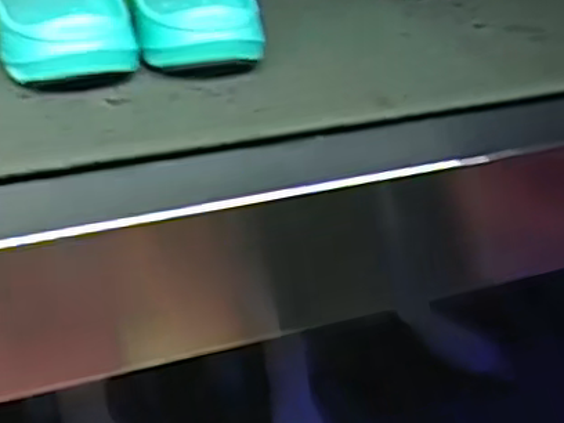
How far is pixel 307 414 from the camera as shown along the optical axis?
80.7 cm

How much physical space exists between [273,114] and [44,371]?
0.417 m

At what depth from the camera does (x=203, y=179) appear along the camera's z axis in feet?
1.918

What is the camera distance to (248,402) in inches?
31.82

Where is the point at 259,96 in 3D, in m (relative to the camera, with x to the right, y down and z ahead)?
(-0.013, -0.065, 0.468)

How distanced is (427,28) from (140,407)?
0.481 metres

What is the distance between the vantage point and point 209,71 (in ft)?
1.607

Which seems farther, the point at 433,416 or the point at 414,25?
the point at 433,416

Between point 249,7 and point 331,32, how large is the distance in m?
0.089

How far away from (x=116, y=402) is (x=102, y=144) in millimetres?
466

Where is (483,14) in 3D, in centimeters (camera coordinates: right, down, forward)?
(14.0, -13.6, 57.5)

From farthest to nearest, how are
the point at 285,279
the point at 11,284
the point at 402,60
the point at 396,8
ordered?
the point at 285,279 > the point at 11,284 > the point at 396,8 > the point at 402,60

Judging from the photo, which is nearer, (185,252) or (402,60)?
(402,60)

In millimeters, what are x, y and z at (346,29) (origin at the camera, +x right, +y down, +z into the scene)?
(43, -122, 556)

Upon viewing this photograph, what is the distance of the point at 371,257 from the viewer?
0.873m

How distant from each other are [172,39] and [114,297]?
35.9 cm

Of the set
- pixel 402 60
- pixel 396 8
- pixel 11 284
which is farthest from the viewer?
pixel 11 284

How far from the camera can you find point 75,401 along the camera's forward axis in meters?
0.807

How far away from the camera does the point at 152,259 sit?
2.538ft

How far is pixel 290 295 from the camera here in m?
0.859

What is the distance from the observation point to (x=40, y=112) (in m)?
0.437

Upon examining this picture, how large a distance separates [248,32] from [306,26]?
0.309 ft
